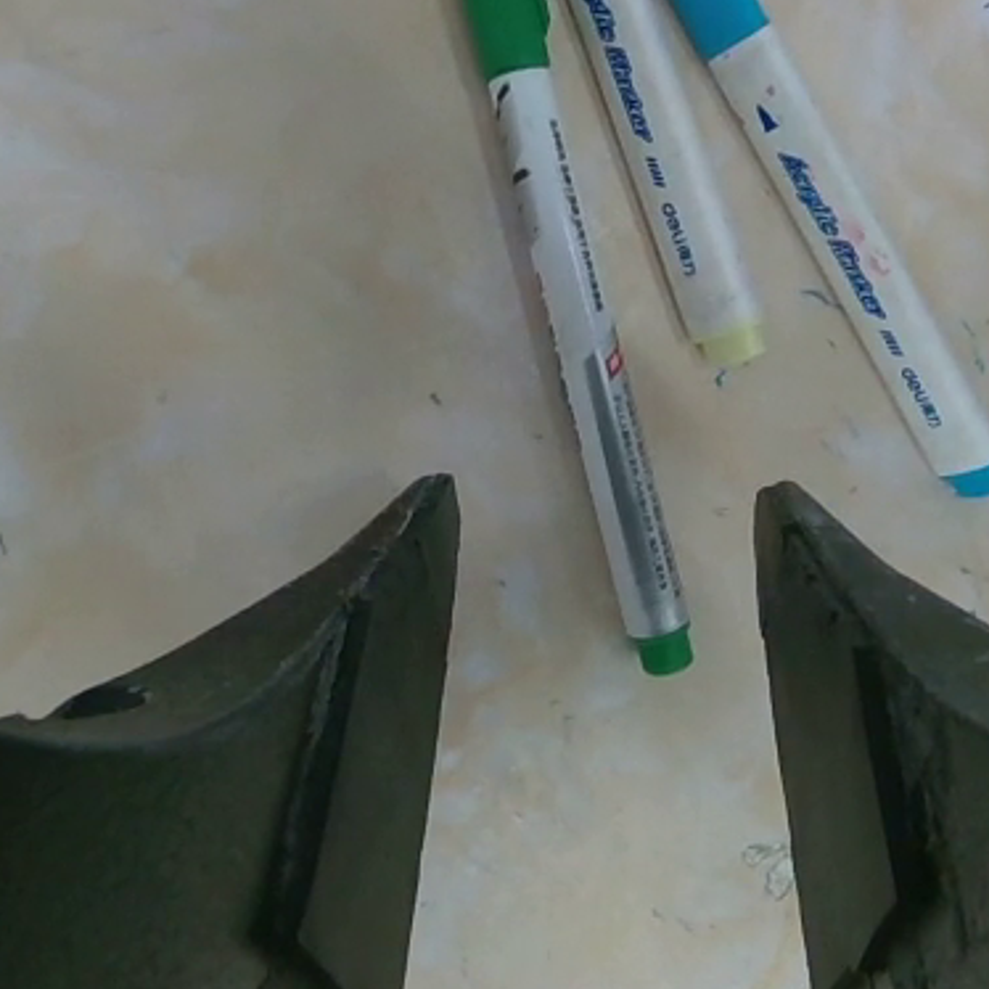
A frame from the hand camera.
<question>Left or right: where is the blue marker near (855, 247) relative to the jaws?
A. left
B. right</question>
<answer>B</answer>
<question>distance from fingertips to the green marker near (577, 326)?
A. 2.5 in
B. 1.3 in</question>
<answer>B</answer>
